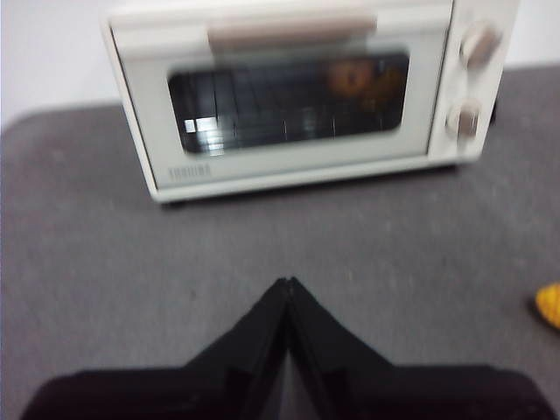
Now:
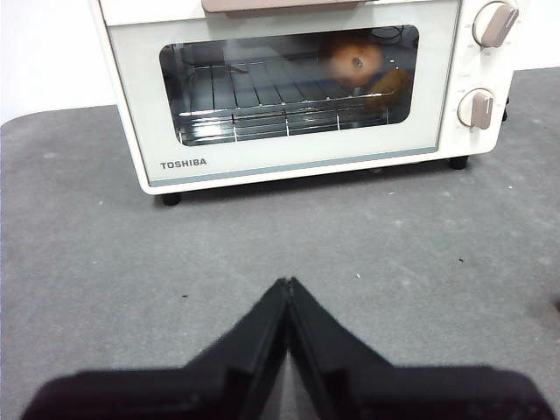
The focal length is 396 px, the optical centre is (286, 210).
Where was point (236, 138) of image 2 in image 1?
[239, 145]
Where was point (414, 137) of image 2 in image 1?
[405, 143]
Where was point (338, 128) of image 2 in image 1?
[334, 135]
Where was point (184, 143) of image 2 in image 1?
[189, 150]
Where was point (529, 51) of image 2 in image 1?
[522, 49]
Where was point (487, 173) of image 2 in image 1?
[474, 176]
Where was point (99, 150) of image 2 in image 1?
[106, 150]
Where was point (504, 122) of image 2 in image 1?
[492, 125]
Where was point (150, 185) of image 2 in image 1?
[157, 191]
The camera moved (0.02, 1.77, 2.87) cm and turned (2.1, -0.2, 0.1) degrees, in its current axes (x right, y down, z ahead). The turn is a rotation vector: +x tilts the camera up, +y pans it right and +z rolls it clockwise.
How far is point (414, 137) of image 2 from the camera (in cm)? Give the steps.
Match in image 1: (405, 143)
Lens distortion: small
With the camera's turn undone = (405, 143) rotated by (-2.1, 0.2, -0.1) degrees = (406, 158)
Shift in y = 158 - 137 = 21 px
Pixels from centre = 158 - 210 = -52 px
Depth = (focal length × move down - pixels from centre × move ahead) / shift = (396 × 1.77 - (-52) × 2.87) / 21 = (700.92 - (-149.24)) / 21 = 850.16 / 21 = 40.5 cm
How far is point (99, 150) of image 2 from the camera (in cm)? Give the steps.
Match in image 1: (106, 150)
Lens distortion: small
With the camera's turn undone = (106, 150) rotated by (-2.1, 0.2, -0.1) degrees = (108, 165)
Shift in y = 165 - 150 = 15 px
Pixels from centre = 165 - 210 = -45 px
Depth = (focal length × move down - pixels from centre × move ahead) / shift = (396 × 1.77 - (-45) × 2.87) / 15 = (700.92 - (-129.15)) / 15 = 830.07 / 15 = 55.3 cm
